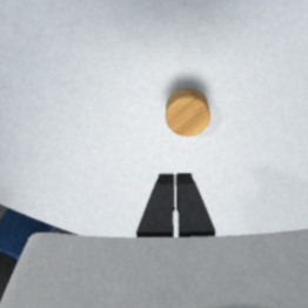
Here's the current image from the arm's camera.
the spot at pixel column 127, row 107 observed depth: 0.249 m.
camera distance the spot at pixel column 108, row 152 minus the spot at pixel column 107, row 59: 0.051 m.
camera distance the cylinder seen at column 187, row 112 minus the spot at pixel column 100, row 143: -0.046 m.
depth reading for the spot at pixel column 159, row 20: 0.205 m.
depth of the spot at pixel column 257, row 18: 0.197 m.
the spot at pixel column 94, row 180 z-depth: 0.298 m.
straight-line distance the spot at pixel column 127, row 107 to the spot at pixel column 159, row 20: 0.081 m.
